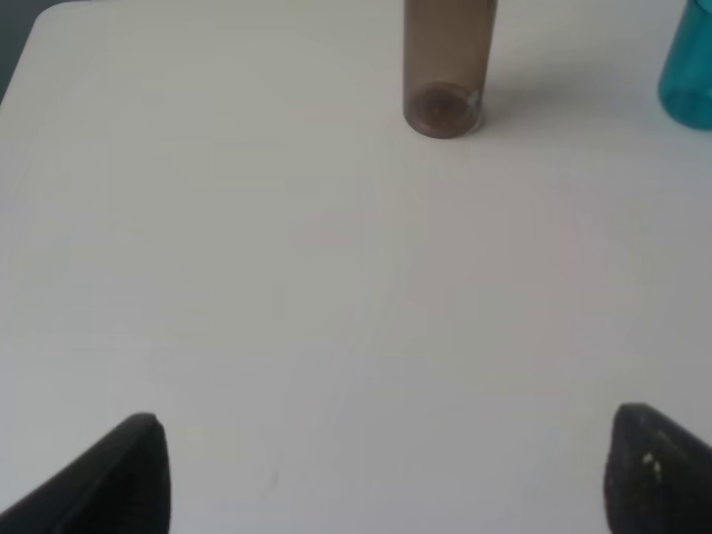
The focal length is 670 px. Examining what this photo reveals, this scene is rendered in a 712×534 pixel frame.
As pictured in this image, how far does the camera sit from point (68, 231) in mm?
460

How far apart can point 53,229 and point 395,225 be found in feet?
0.76

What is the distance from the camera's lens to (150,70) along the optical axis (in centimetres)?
56.5

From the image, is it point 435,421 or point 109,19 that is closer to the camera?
point 435,421

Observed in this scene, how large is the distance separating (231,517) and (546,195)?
299 mm

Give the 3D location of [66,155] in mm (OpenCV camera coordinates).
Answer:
(-213, -80, 504)

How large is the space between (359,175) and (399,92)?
0.10 m

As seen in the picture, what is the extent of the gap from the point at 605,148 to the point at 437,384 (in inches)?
9.58

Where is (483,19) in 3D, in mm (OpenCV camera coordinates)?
(81, -154, 429)

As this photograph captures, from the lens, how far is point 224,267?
440mm

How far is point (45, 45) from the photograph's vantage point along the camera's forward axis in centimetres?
58.7

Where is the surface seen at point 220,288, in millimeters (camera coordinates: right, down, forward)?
(-85, 16, 431)

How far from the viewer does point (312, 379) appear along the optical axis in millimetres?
391

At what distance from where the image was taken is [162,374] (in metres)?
0.39

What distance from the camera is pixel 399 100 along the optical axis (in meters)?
0.55

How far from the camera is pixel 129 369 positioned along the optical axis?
396 mm

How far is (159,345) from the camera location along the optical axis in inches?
15.96

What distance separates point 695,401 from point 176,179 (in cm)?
36.5

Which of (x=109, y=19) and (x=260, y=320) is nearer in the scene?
(x=260, y=320)

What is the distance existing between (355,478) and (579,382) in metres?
0.14

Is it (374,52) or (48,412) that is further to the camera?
(374,52)
